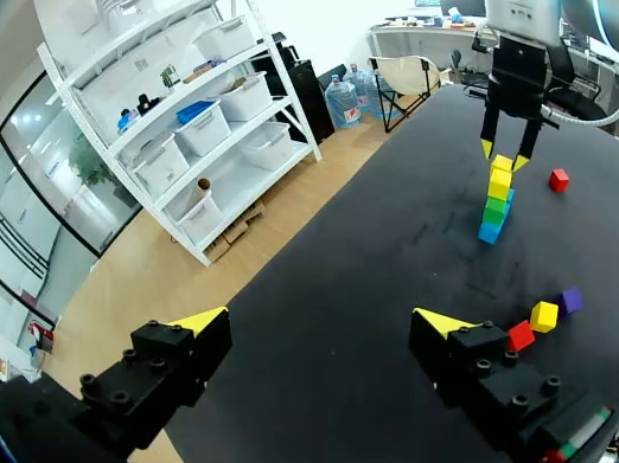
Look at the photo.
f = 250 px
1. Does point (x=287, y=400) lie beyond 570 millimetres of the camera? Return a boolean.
False
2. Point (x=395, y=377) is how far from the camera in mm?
Approx. 251 millimetres
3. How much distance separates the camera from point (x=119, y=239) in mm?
Approx. 2305 millimetres
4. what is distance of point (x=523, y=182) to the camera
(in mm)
Approx. 334 millimetres
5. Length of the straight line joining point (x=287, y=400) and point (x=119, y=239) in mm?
Approx. 2999 millimetres
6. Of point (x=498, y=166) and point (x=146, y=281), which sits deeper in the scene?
Point (x=146, y=281)
